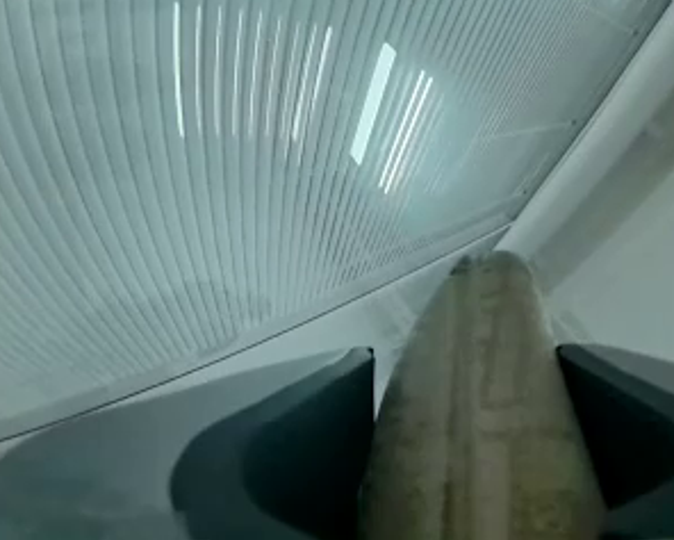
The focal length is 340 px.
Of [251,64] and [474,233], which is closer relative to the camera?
[251,64]

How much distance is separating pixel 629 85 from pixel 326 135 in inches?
46.68

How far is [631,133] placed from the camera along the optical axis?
1.411 meters

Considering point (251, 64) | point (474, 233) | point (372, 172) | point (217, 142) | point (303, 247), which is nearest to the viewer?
point (251, 64)

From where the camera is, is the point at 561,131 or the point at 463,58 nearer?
the point at 463,58

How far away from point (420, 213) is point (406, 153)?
0.295 meters

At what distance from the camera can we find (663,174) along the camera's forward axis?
1433mm

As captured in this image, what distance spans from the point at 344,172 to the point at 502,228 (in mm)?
1109

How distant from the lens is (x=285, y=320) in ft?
3.617

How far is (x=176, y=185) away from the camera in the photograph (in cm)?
49.5

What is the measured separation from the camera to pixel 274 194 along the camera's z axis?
606 mm

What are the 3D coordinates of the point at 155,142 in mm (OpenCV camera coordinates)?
(-235, -145, 419)

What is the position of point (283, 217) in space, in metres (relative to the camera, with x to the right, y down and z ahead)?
(-0.103, -0.096, 0.674)

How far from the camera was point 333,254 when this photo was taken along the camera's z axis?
888 mm

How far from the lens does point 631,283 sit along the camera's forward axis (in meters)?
1.910

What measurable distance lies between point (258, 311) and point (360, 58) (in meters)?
0.702

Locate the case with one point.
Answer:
(486, 493)

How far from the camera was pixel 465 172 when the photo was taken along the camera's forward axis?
2.862ft
